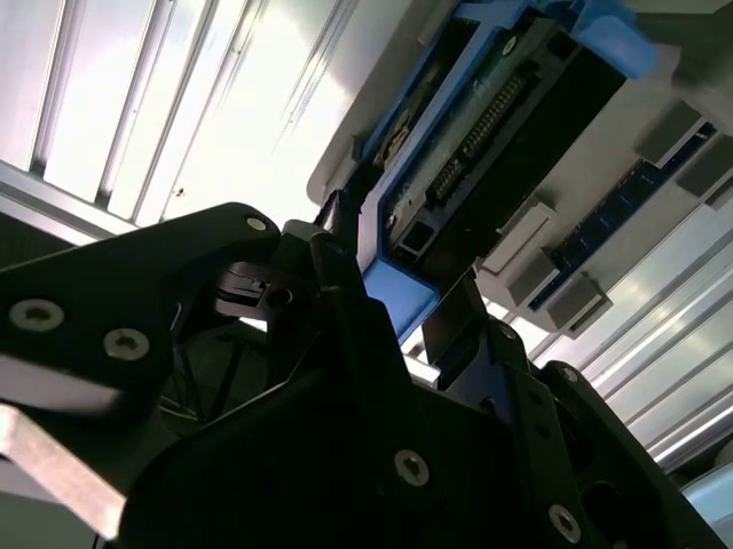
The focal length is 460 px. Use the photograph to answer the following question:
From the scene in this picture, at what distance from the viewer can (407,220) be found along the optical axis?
123mm

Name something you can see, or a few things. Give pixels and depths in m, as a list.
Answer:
- disk [481, 127]: 0.112 m

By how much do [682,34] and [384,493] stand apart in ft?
0.467

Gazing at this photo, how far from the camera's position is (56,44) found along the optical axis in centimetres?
23.9

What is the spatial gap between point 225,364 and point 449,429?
140.5 centimetres

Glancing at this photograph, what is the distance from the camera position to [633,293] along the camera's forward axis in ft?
1.037

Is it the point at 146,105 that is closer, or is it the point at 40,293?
the point at 40,293

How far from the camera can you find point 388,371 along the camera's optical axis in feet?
0.268

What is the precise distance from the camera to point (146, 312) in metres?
0.073

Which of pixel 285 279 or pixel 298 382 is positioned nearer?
pixel 298 382

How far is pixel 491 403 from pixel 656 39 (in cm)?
11.9

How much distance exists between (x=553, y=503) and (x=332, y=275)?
6.2 cm

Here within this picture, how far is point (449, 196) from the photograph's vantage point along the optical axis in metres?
0.117

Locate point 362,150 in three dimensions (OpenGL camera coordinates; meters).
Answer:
(-0.001, 0.064, -0.240)

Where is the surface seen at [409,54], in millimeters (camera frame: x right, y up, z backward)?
(23, 112, -233)

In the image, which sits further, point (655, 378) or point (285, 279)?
point (655, 378)

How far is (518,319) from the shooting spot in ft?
1.077

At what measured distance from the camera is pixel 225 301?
102 mm
